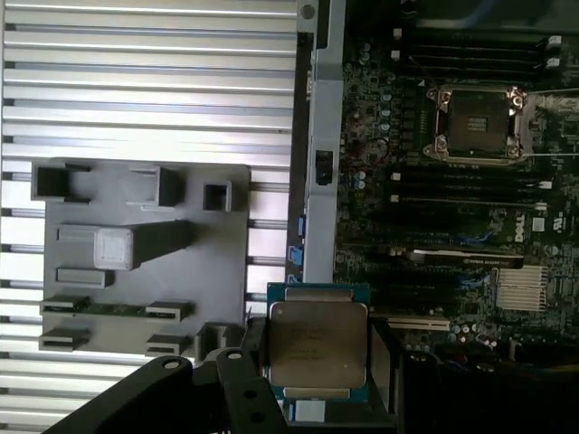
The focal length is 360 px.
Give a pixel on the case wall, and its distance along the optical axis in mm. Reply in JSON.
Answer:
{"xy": [321, 135], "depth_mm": 204}

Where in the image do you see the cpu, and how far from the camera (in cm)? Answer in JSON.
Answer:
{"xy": [317, 352], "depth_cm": 15.6}

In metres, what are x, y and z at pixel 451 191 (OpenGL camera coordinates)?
(0.159, 0.030, -0.351)

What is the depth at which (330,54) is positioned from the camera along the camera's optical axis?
0.218 metres

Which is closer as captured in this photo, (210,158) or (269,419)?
(269,419)

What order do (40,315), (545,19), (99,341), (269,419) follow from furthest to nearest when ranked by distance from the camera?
(99,341) → (40,315) → (545,19) → (269,419)

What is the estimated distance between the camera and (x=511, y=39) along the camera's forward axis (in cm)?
34.5

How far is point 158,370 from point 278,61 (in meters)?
0.346

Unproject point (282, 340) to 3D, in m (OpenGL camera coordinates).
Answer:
(-0.003, -0.052, -0.157)

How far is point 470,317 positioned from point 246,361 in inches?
12.62

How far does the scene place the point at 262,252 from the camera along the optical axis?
0.382 metres

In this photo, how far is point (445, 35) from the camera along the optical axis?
1.138ft

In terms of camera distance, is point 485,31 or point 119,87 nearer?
point 485,31

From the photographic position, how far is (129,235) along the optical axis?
239 mm

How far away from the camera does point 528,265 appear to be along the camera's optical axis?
35.1 centimetres

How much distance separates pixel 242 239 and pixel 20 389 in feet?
1.001

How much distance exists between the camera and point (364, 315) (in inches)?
6.14

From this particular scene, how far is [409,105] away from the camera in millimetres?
345

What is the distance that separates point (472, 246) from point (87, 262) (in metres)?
0.403
